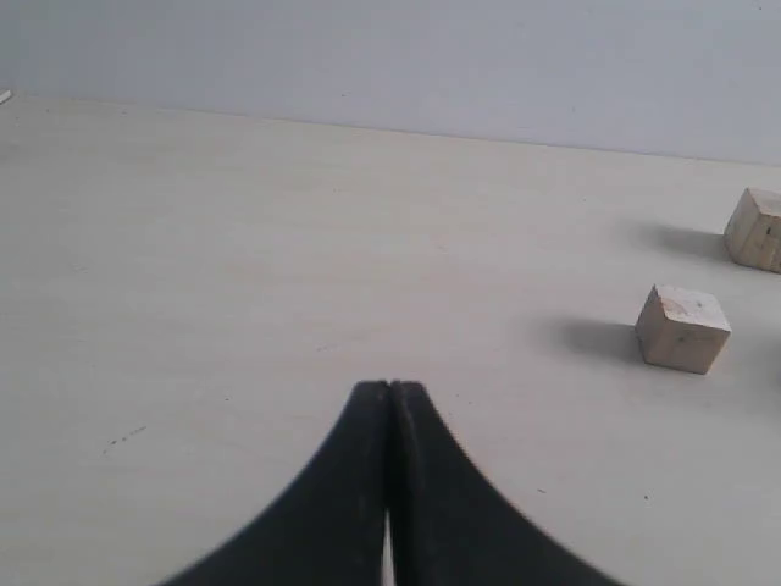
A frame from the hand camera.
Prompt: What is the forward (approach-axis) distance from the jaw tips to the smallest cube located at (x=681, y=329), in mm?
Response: about 241mm

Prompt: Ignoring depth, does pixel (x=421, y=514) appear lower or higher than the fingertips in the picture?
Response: lower

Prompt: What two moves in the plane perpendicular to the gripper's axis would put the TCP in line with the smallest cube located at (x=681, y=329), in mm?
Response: 182mm right, 98mm down

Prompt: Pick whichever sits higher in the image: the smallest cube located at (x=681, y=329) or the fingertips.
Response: the smallest cube located at (x=681, y=329)

